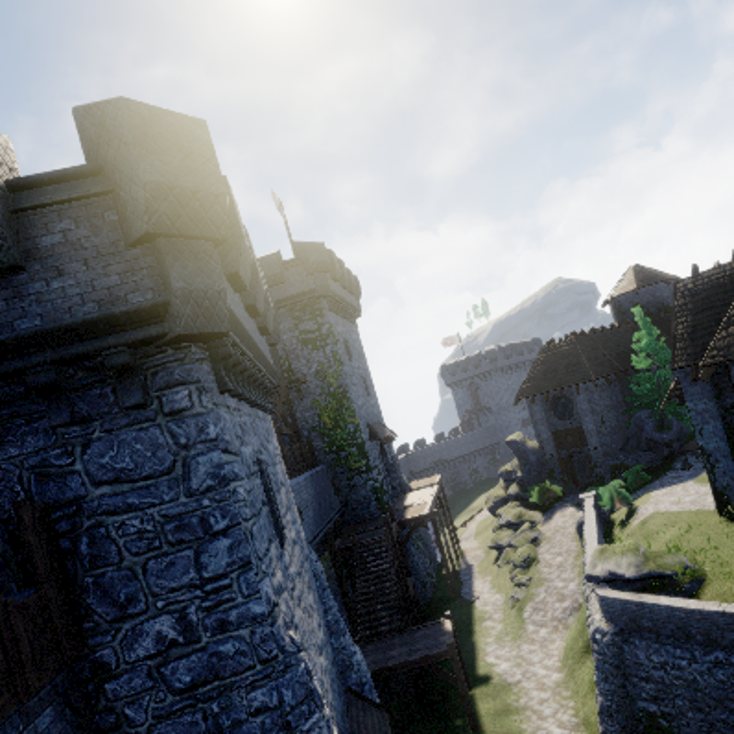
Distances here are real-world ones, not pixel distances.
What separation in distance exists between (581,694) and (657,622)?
6044 millimetres

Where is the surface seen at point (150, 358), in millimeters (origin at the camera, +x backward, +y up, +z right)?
(-9006, 83, -3162)

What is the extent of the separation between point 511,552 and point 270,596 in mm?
29483

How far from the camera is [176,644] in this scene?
851cm

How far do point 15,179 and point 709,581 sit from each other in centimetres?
1878

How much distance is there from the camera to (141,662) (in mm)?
8446

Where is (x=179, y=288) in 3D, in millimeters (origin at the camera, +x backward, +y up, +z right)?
(-8599, 1059, -2591)

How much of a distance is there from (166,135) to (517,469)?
38985mm

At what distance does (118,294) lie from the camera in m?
8.62

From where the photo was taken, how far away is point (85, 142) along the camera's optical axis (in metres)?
9.05

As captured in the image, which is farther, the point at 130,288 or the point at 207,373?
the point at 207,373

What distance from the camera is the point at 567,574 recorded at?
28681 millimetres

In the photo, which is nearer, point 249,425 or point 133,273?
point 133,273

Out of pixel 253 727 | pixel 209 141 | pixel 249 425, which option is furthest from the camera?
pixel 249 425

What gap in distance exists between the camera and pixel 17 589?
836 centimetres

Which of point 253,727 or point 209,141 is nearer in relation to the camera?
point 253,727

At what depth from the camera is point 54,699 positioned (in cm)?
766

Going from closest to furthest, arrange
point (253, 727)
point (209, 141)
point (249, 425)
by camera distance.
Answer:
point (253, 727), point (209, 141), point (249, 425)

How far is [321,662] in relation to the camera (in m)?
12.9

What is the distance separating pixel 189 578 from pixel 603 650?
45.5ft

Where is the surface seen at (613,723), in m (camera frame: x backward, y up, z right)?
(-16.50, -10.75, 7.40)

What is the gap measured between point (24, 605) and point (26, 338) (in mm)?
3494

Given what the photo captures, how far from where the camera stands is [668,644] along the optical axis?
1526 centimetres
